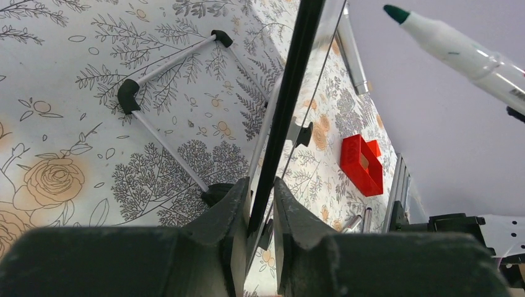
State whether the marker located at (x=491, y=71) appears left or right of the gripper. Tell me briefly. Right, I think.
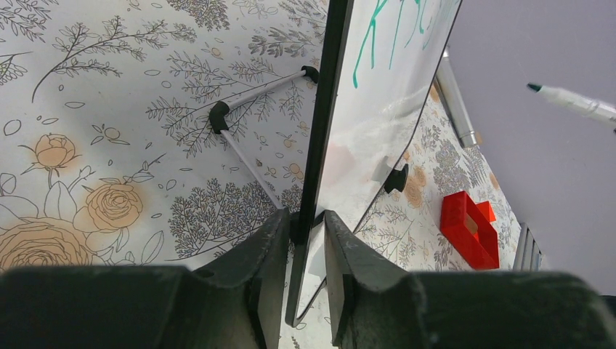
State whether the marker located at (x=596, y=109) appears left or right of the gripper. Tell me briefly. Right, I think.
